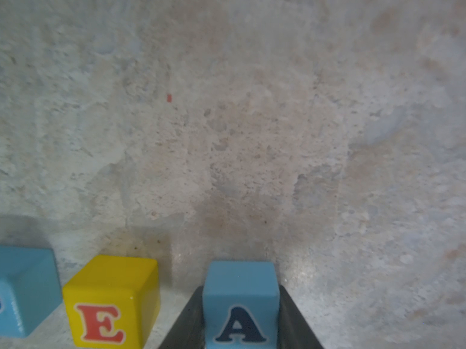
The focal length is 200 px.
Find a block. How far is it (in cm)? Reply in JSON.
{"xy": [238, 303], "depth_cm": 7.3}
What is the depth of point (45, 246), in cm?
8.9
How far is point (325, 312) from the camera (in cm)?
9.6
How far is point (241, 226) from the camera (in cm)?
8.5
